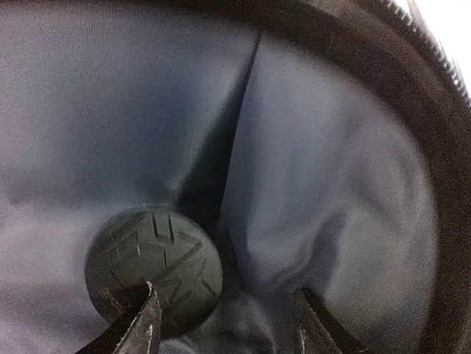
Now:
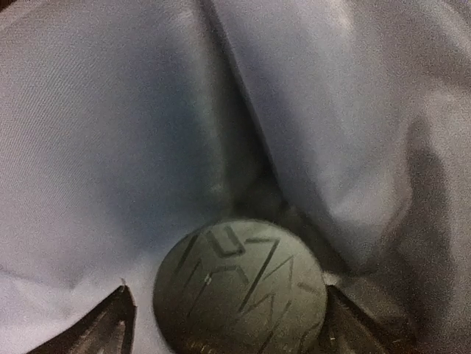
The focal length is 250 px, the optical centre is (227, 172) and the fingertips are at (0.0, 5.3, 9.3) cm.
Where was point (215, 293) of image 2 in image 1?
[138, 262]
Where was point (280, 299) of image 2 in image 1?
[184, 287]
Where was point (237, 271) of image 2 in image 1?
[161, 252]
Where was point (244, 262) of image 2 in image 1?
[169, 248]
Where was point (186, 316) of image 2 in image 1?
[108, 270]
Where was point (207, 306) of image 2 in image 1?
[128, 269]
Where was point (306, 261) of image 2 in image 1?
[214, 268]
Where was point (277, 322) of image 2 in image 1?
[176, 303]
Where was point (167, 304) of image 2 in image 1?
[98, 255]
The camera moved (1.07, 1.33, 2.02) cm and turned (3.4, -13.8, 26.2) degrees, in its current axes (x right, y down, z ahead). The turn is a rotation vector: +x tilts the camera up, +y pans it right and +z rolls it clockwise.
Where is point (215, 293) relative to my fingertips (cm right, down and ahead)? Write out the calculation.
In image 1: (138, 262)
Lens distortion: too large to triangulate
Estimated depth ≈ 8.0 cm
Right of the camera ≈ -0.4 cm
Down from the camera ≈ 4.2 cm
Offset = (right, down, depth) - fingertips = (-0.4, 4.2, 8.0) - (0.0, 5.3, 9.3) = (-0.4, -1.1, -1.3) cm
Between the fingers? maybe
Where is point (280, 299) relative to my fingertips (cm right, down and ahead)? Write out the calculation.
In image 1: (184, 287)
Lens distortion: too large to triangulate
Estimated depth ≈ 7.9 cm
Right of the camera ≈ 1.9 cm
Down from the camera ≈ 4.5 cm
Offset = (right, down, depth) - fingertips = (1.9, 4.5, 7.9) - (0.0, 5.3, 9.3) = (1.9, -0.8, -1.4) cm
Between the fingers? maybe
